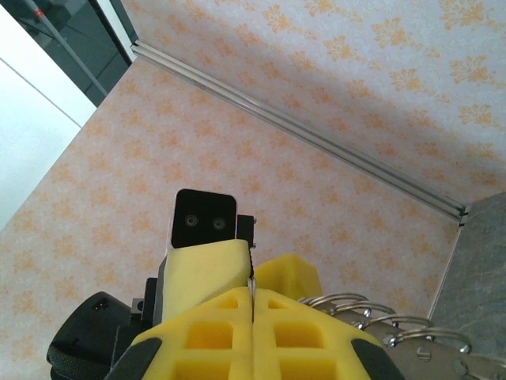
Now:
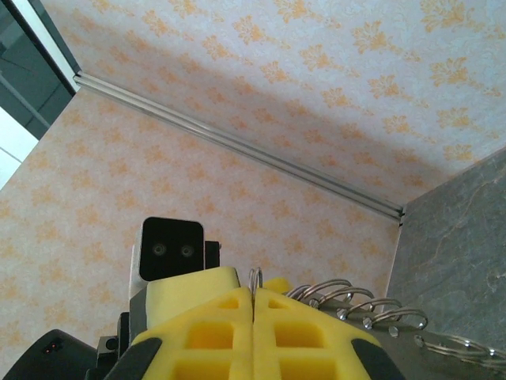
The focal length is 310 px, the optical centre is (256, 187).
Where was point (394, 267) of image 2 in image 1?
[448, 270]
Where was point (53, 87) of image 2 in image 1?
[111, 55]
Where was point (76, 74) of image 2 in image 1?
[133, 43]
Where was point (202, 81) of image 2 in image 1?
[259, 55]
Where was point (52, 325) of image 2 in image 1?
[101, 285]
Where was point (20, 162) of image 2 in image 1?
[79, 128]
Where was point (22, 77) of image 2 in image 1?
[84, 44]
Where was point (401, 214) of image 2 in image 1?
[462, 213]
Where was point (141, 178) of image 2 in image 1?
[189, 152]
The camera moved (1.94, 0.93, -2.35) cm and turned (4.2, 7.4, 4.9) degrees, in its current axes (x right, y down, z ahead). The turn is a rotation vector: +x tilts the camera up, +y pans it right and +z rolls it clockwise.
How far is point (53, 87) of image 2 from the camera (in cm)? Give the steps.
In image 1: (111, 55)
Lens distortion: small
Corrected for the turn = (111, 55) rotated by (-4.2, -7.4, -4.9) degrees = (53, 87)
Shift in x = 53 - 53 = 0 px, too small to triangulate
Depth by eye: about 275.3 cm
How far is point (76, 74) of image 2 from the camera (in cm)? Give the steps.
In image 1: (133, 43)
Lens distortion: small
Corrected for the turn = (133, 43) rotated by (-4.2, -7.4, -4.9) degrees = (77, 75)
Shift in x = 77 - 76 = 1 px, too small to triangulate
Depth by eye: about 84.7 cm
